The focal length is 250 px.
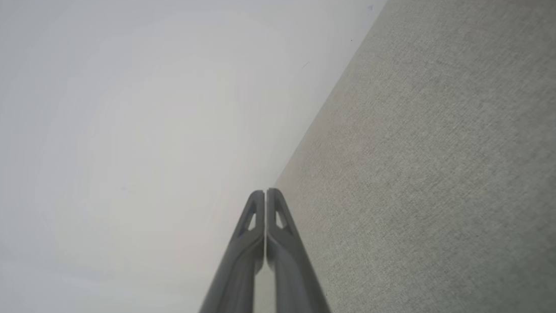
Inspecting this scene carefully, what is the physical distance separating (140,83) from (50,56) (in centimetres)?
16.9

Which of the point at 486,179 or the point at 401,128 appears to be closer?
the point at 486,179

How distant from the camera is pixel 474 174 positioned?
161mm

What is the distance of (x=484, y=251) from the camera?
145 millimetres

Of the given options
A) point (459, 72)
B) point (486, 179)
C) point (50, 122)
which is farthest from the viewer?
point (50, 122)

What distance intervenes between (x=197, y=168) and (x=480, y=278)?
0.600 meters

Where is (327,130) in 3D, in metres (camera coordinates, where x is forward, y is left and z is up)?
(0.356, -0.068, 0.036)

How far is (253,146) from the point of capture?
651mm

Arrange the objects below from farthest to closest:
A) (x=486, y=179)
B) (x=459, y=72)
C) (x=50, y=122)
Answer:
1. (x=50, y=122)
2. (x=459, y=72)
3. (x=486, y=179)

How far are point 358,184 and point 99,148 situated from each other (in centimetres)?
60.5

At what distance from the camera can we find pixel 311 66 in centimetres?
56.3

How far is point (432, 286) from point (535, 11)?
18.5cm

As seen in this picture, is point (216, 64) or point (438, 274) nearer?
point (438, 274)

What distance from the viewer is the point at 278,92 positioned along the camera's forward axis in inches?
23.02

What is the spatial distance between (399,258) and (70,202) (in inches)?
29.72

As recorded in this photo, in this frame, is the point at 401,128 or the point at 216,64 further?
the point at 216,64

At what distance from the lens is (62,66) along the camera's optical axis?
0.462 m

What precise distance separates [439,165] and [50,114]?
0.705 meters

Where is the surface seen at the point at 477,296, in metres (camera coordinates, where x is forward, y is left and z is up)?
(0.141, -0.109, -0.076)

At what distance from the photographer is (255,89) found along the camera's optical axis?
571mm

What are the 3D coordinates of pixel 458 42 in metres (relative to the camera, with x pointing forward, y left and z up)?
(0.204, -0.144, 0.091)

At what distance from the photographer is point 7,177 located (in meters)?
0.539

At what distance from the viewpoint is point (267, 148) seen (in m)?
0.663
